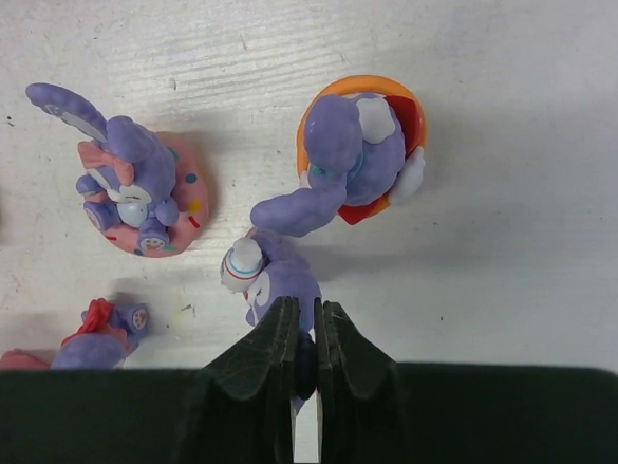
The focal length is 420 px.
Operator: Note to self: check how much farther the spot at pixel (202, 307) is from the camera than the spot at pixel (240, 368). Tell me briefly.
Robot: 14.9 centimeters.
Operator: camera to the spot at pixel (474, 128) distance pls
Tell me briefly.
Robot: Somewhere near 18.8 centimeters.
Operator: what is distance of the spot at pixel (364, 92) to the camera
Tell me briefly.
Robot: Around 14.1 centimeters.
